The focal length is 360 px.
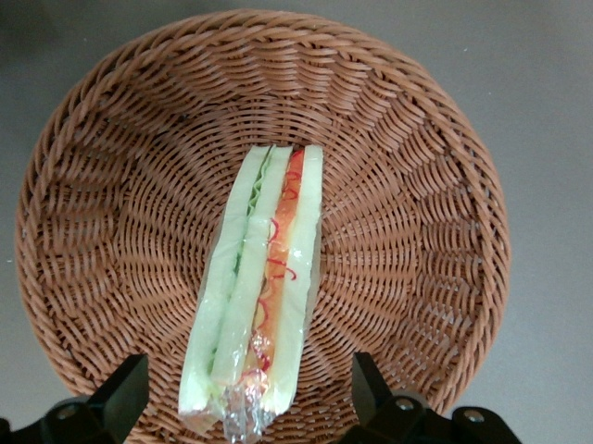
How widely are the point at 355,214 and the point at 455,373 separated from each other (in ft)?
0.383

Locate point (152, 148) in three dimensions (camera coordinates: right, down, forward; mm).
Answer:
(-99, -53, 242)

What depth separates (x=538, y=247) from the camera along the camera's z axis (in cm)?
26.2

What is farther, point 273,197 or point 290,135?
point 290,135

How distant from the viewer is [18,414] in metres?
0.299

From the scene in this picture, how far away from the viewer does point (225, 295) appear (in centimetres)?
16.1

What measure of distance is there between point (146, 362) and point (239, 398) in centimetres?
4.0

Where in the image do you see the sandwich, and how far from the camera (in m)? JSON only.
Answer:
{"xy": [255, 297], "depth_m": 0.158}

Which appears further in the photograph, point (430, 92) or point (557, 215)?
point (557, 215)

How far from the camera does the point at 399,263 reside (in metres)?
0.248

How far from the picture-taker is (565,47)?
23.8 centimetres

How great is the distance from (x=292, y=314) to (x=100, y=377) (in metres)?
0.167

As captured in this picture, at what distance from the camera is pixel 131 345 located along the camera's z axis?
0.864 feet

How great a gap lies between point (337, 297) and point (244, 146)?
12.2 centimetres

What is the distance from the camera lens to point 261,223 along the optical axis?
17.9 cm

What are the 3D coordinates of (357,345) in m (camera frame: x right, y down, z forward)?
(0.043, 0.087, 0.264)

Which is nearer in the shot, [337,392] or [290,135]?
[290,135]

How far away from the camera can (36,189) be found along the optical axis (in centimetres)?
20.7
